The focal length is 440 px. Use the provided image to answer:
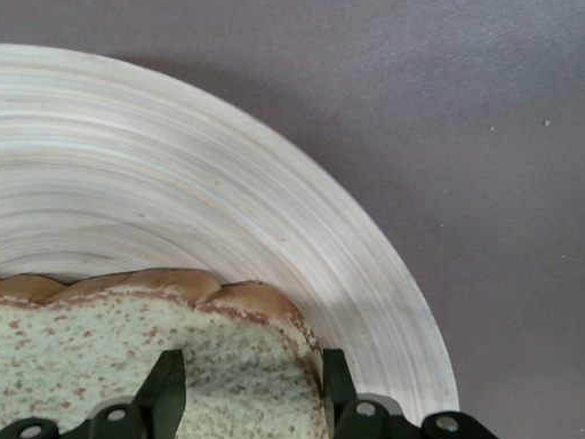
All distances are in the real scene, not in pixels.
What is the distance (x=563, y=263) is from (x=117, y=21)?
0.205 metres

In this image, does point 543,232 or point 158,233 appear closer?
point 158,233

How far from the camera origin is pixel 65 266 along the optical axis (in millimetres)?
172

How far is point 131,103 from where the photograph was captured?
135 mm

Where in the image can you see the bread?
(73,358)

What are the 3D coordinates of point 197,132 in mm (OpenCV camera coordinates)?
(-30, -28, 139)

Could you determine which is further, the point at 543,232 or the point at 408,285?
the point at 543,232

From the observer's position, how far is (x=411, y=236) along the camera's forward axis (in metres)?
0.185

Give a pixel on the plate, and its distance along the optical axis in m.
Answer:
(165, 151), 0.144 m

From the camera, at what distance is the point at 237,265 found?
0.537 ft

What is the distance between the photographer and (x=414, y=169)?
178 mm

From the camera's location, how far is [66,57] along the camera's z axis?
127mm

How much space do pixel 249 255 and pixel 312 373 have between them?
0.047 metres

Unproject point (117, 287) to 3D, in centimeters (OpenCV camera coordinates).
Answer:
(-6.2, 2.4, 15.5)

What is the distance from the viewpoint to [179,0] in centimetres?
16.1

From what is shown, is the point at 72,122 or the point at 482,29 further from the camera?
the point at 482,29

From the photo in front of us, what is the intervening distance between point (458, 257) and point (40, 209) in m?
0.167

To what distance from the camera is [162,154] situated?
0.145 metres

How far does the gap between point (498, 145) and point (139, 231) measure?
0.472 feet
